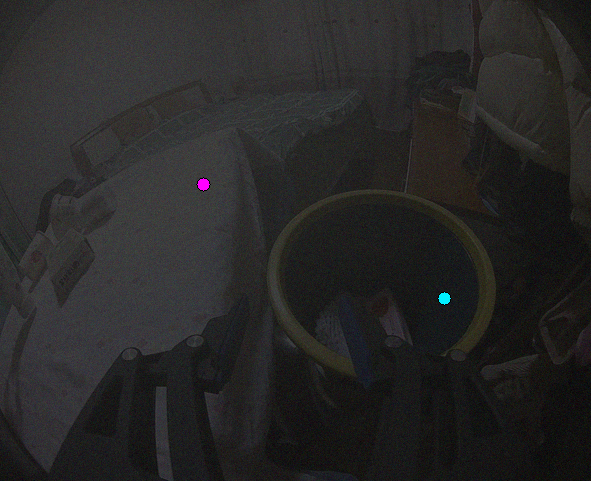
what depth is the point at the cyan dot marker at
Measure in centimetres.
23.1 cm
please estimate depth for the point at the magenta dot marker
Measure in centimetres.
26.6 cm
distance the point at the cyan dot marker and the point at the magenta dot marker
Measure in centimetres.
33.6 cm
